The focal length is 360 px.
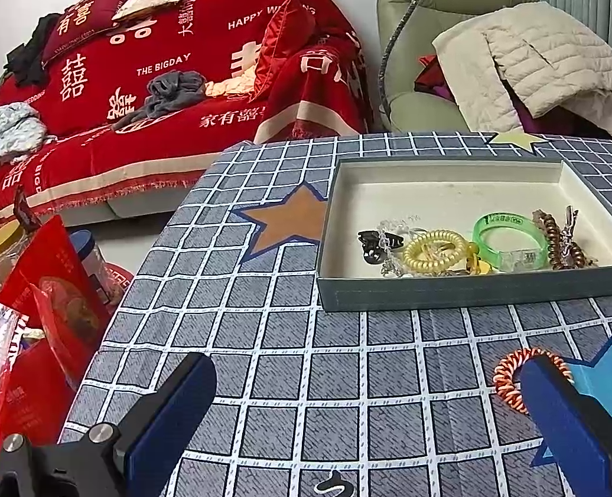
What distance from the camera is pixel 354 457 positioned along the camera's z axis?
0.186m

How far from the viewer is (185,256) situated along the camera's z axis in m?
0.373

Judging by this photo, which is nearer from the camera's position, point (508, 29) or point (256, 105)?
point (508, 29)

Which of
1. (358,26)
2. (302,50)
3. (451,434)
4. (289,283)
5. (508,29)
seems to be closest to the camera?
(451,434)

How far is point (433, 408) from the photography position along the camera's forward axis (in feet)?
0.657

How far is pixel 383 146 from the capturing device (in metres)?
0.523

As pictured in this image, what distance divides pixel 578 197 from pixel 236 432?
0.422 meters

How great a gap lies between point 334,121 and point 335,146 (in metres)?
0.511

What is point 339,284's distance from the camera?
0.856 feet

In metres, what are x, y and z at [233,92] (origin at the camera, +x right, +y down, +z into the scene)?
(-0.315, -0.628, 1.378)

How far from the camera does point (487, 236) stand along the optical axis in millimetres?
316

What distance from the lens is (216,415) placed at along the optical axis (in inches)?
8.78

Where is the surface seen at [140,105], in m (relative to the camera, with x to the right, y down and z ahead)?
(-0.833, -0.684, 1.564)

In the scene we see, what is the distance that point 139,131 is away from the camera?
1.202 meters

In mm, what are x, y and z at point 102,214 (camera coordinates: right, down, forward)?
(-864, -140, 1360)

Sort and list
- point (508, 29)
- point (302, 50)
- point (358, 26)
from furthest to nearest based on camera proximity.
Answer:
point (358, 26)
point (302, 50)
point (508, 29)

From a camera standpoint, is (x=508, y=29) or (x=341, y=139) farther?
(x=508, y=29)

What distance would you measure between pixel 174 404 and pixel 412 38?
1.365 meters

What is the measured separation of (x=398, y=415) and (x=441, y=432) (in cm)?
2.9

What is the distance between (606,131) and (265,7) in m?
1.455

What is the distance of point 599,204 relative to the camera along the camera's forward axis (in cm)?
29.1

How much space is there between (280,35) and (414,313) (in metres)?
1.111
